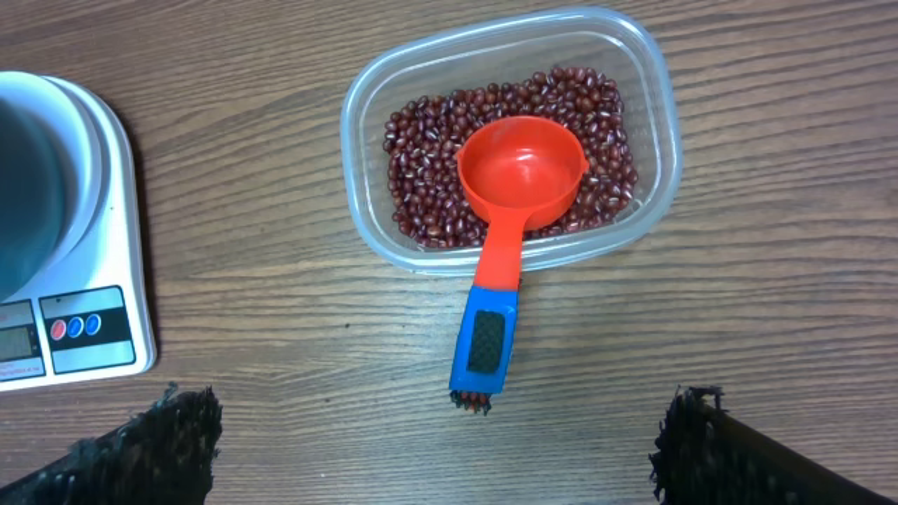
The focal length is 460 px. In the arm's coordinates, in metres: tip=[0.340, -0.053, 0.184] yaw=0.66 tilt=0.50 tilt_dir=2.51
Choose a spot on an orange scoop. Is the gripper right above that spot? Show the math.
Orange scoop: at (522, 160)
Going straight down, the gripper lands at: (480, 346)
Gap right in the image ≈ 0.019 m
Gap up in the image ≈ 0.094 m
Image right, in the arm's axes = (cos(yaw), sin(yaw)) = (cos(0.66), sin(0.66)) = (0.790, 0.613)
Image up, in the arm's axes = (-sin(yaw), cos(yaw)) = (-0.613, 0.790)
Move = gap right × image right + gap up × image up = 0.019 × (0.790, 0.613) + 0.094 × (-0.613, 0.790) = (-0.043, 0.086) m
New position = tip + move = (0.340, -0.053) + (-0.043, 0.086) = (0.297, 0.033) m
Distance to move = √((-0.043)² + 0.086²) = 0.096 m
Lined up (within 0.02 m)? 0.096 ≥ 0.02, so no
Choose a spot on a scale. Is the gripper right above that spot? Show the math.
Scale: at (76, 330)
Going straight down, the gripper lands at: (480, 346)
Gap right in the image ≈ -0.288 m
Gap up in the image ≈ -0.012 m (as if seen from straight overhead; perspective puts the point's pixel above the landing spot)
Image right, in the arm's axes = (cos(yaw), sin(yaw)) = (cos(0.66), sin(0.66)) = (0.790, 0.613)
Image up, in the arm's axes = (-sin(yaw), cos(yaw)) = (-0.613, 0.790)
Move = gap right × image right + gap up × image up = -0.288 × (0.790, 0.613) + (-0.012) × (-0.613, 0.790) = (-0.220, -0.186) m
New position = tip + move = (0.340, -0.053) + (-0.220, -0.186) = (0.120, -0.239) m
Distance to move = √((-0.220)² + (-0.186)²) = 0.288 m
Lined up (within 0.02 m)? 0.288 ≥ 0.02, so no
